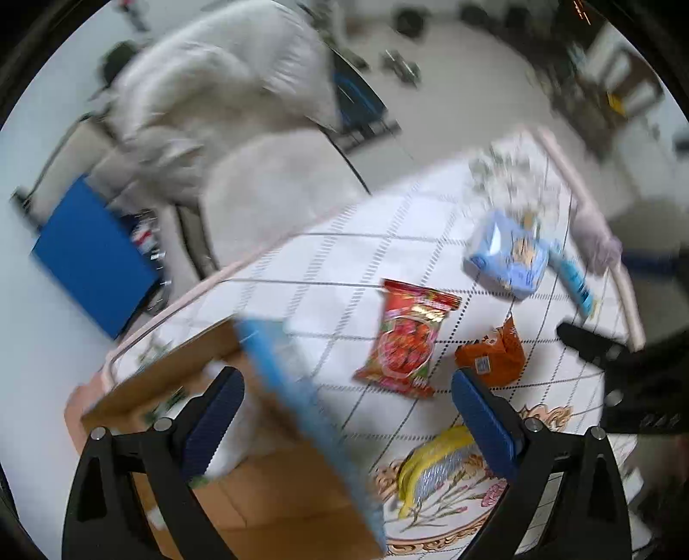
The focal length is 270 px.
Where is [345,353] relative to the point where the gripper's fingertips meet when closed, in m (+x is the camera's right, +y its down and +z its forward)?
(-0.001, 0.031, 0.151)

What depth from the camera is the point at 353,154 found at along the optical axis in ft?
3.55

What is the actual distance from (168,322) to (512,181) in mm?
516

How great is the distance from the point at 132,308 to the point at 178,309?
49.3 cm

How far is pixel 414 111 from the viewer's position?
1.11m

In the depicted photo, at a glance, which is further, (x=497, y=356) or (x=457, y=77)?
(x=457, y=77)

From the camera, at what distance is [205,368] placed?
10.46 inches

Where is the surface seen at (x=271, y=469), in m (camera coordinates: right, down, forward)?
(-0.093, 0.217, 0.260)

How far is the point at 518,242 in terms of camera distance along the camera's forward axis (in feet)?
0.90

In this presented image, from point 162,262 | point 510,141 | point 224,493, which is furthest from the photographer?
point 162,262

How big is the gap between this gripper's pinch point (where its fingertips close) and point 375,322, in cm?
15.7

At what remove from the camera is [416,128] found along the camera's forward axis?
3.593 feet

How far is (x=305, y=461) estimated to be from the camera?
26.0cm

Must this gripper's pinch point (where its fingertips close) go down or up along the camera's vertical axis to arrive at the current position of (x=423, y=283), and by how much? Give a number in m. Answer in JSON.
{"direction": "up", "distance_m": 0.045}

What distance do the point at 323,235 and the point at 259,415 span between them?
8.74 inches

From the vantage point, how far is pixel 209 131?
548 millimetres

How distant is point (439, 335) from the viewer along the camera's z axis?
0.28 m

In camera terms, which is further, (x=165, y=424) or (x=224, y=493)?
(x=224, y=493)

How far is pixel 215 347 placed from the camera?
0.762 feet

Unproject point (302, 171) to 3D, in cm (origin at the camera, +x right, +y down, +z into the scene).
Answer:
(-11.9, -32.2, 64.3)

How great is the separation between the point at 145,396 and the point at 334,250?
320mm

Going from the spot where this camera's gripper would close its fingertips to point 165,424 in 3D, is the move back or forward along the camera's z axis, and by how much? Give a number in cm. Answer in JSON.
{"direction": "back", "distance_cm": 6.7}

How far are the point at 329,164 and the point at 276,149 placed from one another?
0.557 feet

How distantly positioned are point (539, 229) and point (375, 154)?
3.181ft

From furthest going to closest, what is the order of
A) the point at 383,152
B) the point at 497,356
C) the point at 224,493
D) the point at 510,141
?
the point at 383,152 → the point at 510,141 → the point at 224,493 → the point at 497,356

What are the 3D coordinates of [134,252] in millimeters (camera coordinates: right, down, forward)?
(-593, -113, 552)

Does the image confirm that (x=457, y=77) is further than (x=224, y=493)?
Yes
